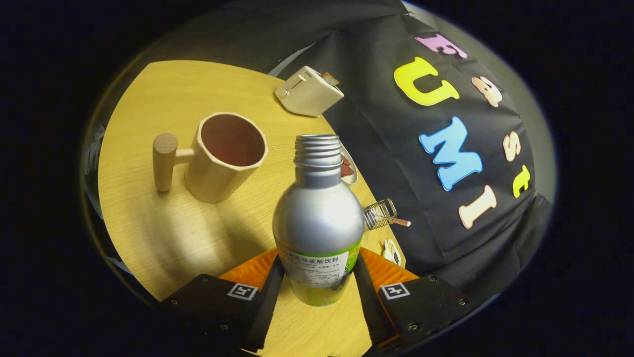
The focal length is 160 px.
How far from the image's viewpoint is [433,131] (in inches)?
22.95

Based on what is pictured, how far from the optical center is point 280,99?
0.50 meters

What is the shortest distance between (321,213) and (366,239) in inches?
16.81

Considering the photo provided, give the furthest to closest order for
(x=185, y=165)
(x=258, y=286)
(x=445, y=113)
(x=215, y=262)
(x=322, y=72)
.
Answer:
(x=322, y=72) → (x=445, y=113) → (x=185, y=165) → (x=215, y=262) → (x=258, y=286)

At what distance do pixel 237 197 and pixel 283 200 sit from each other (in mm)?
190

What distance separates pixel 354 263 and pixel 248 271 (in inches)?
3.21

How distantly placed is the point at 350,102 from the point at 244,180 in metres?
0.76

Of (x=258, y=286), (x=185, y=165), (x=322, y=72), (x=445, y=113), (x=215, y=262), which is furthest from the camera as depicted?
(x=322, y=72)

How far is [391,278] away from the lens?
82 millimetres

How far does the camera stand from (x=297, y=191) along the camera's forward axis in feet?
0.31

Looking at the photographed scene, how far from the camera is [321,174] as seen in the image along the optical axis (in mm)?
88

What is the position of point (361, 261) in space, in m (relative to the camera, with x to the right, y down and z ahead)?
(0.032, 0.070, 0.114)

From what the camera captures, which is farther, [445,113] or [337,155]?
[445,113]

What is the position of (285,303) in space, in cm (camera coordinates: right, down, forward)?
(-5.7, 21.9, 18.8)

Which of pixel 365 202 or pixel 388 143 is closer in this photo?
pixel 365 202

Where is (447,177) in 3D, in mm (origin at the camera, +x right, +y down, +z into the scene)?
(597, -42, 597)

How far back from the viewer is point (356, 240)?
95mm

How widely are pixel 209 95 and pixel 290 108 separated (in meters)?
0.28

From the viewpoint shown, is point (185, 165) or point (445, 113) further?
point (445, 113)

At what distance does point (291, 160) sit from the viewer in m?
0.40

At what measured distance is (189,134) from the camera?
0.23 m

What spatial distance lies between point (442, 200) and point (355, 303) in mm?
654

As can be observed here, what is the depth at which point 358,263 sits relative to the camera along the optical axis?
114 mm
